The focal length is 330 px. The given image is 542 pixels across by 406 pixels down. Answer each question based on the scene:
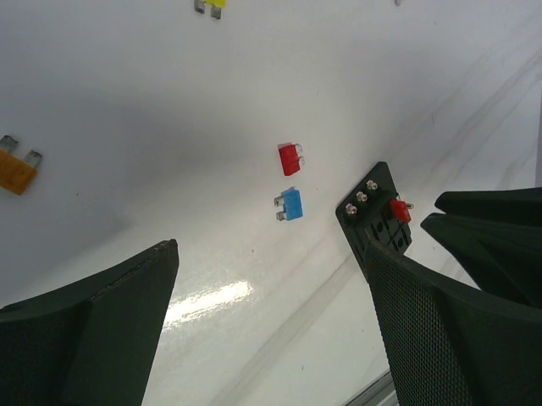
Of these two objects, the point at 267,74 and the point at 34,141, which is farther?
the point at 267,74

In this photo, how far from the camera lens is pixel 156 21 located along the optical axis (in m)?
0.160

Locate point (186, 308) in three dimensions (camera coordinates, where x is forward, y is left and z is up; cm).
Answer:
(18.6, 4.7, -5.8)

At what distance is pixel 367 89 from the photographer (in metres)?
0.263

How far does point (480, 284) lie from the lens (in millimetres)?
210

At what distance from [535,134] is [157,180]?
0.618m

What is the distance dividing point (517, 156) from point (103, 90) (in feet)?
1.840

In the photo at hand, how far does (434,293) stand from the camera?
83 mm

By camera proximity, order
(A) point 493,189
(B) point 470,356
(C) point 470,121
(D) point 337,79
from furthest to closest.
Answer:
(A) point 493,189
(C) point 470,121
(D) point 337,79
(B) point 470,356

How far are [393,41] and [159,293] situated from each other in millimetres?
271

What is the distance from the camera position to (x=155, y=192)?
0.169 m

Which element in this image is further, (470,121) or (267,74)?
(470,121)

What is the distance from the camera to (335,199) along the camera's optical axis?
0.253 metres

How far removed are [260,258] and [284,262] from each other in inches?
0.85

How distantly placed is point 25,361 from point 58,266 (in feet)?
0.300

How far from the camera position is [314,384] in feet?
0.851

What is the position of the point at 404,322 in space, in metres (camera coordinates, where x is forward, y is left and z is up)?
(0.101, -0.041, -0.036)

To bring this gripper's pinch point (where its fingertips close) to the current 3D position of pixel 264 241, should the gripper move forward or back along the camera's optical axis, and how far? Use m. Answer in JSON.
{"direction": "forward", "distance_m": 0.065}

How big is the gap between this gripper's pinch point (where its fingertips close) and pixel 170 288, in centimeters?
4.2

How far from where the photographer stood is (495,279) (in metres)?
0.203

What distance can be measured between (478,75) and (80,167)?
427mm

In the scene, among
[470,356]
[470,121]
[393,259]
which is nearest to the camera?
[470,356]

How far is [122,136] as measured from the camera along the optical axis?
15.7 centimetres

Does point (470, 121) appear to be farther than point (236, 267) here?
Yes

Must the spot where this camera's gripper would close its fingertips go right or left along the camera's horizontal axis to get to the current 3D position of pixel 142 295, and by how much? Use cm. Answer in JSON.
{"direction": "left", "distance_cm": 3.9}

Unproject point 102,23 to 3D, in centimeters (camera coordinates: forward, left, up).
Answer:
(14.7, 7.6, 8.1)

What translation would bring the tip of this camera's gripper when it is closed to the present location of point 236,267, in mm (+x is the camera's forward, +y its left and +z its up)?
(54, 15, -21)
